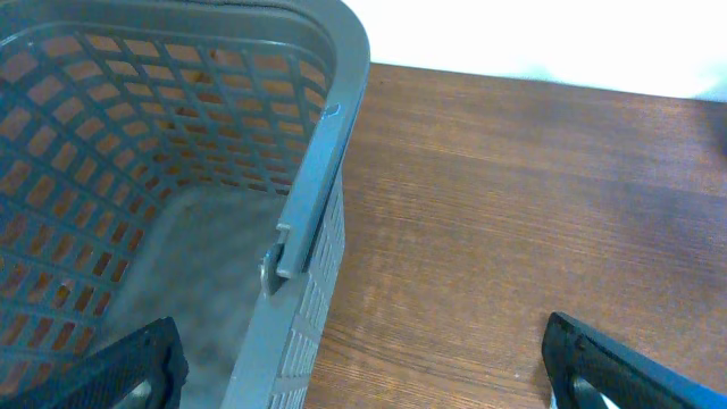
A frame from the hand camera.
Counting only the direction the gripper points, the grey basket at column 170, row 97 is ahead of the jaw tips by 0.280 m.
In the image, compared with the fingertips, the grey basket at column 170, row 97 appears higher.
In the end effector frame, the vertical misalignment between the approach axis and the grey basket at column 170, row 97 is 0.012 m up.
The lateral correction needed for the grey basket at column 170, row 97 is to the left.
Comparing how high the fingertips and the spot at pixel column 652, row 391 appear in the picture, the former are higher.
